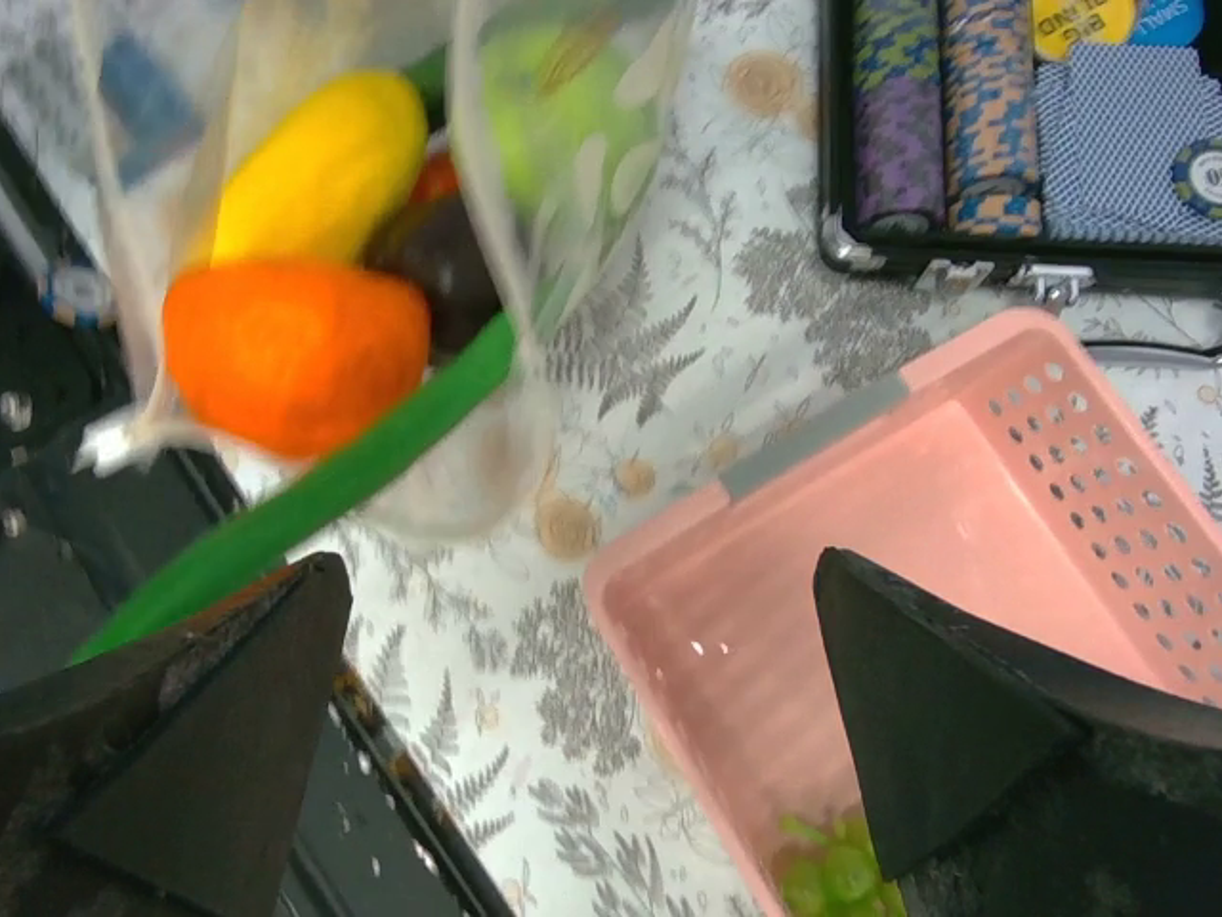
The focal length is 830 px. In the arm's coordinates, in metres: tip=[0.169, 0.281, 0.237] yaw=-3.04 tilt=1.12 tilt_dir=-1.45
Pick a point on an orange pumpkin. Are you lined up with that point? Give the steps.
Orange pumpkin: pixel (298, 339)
Spot straight below the gripper: (602, 619)
Error right in the picture ≈ -0.079 m
Error up in the picture ≈ 0.067 m
Picture right, in the arm's axes = (cos(yaw), sin(yaw)) = (cos(-3.04), sin(-3.04)) = (-0.995, -0.101)
Picture up, in the arm's axes = (-sin(yaw), cos(yaw)) = (0.101, -0.995)
Move = error right × picture right + error up × picture up = -0.079 × (-0.995, -0.101) + 0.067 × (0.101, -0.995) = (0.085, -0.059) m
Target = tip + move = (0.169, 0.281) + (0.085, -0.059) = (0.254, 0.222) m
Distance to move = √(0.085² + (-0.059)²) = 0.103 m
Lined up (within 0.02 m)? 0.103 ≥ 0.02, so no
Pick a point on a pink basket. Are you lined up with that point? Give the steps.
Pink basket: pixel (1007, 491)
Spot straight below the gripper: (602, 619)
Error right in the picture ≈ 0.185 m
Error up in the picture ≈ 0.062 m
Picture right, in the arm's axes = (cos(yaw), sin(yaw)) = (cos(-3.04), sin(-3.04)) = (-0.995, -0.101)
Picture up, in the arm's axes = (-sin(yaw), cos(yaw)) = (0.101, -0.995)
Move = error right × picture right + error up × picture up = 0.185 × (-0.995, -0.101) + 0.062 × (0.101, -0.995) = (-0.178, -0.080) m
Target = tip + move = (0.169, 0.281) + (-0.178, -0.080) = (-0.009, 0.201) m
Distance to move = √((-0.178)² + (-0.080)²) = 0.195 m
Lined up (within 0.02 m)? 0.195 ≥ 0.02, so no
